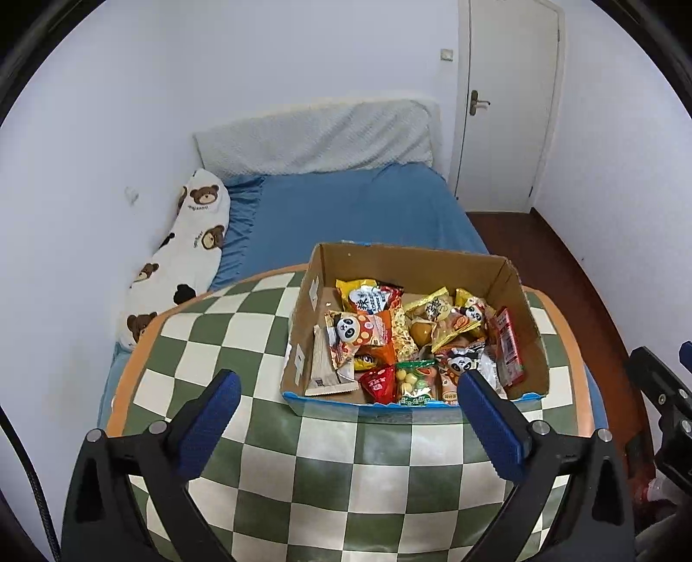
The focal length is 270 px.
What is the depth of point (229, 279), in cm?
103.0
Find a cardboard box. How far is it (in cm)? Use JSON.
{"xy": [421, 270], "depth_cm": 44.2}
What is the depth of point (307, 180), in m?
1.468
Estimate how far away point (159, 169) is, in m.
1.023
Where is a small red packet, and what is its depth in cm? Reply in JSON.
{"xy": [378, 385], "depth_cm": 33.6}
